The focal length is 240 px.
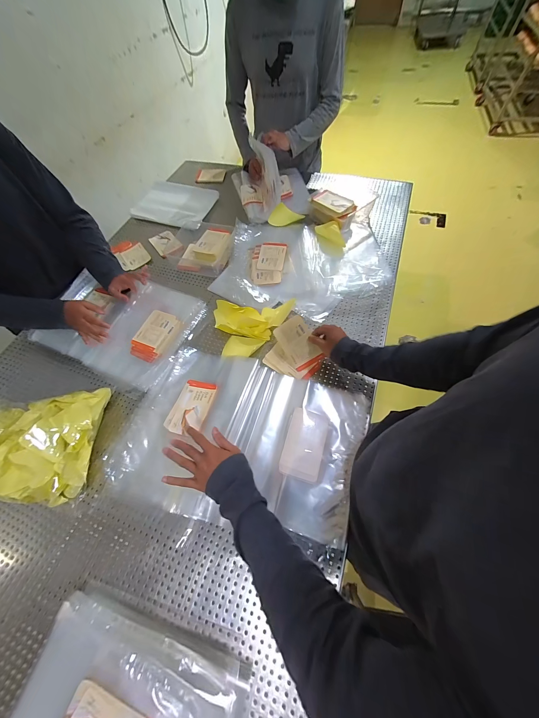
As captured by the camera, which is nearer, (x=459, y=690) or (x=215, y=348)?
(x=459, y=690)

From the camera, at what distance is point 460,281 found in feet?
6.154

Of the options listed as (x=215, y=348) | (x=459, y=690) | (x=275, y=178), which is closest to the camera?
(x=459, y=690)

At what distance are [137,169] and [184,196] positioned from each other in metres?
0.901

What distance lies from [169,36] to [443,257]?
2.419m

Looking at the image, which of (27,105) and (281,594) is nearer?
(281,594)

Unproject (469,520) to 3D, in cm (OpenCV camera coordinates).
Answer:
(18.3, 14.8, 21.8)

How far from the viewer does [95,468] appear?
1.790 ft

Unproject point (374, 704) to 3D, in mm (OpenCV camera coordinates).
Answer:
(81, 267, 185)

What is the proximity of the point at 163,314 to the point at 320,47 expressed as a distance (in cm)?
100.6

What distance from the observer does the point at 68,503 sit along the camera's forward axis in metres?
0.512

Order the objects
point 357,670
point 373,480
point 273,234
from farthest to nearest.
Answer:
point 273,234 > point 373,480 > point 357,670

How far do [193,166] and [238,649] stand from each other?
160.7 cm

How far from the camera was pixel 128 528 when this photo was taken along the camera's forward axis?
49.0 centimetres

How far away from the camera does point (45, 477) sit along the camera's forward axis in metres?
0.483

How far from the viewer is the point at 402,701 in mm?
178

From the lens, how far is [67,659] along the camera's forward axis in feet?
1.243

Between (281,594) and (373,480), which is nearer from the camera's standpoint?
(281,594)

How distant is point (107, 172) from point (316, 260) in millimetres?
1516

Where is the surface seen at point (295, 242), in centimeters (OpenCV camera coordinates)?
(8.9, -40.3, 82.5)

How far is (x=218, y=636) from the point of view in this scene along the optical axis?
1.330ft

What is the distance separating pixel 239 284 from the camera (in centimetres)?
74.2

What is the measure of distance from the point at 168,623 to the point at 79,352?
0.671 metres
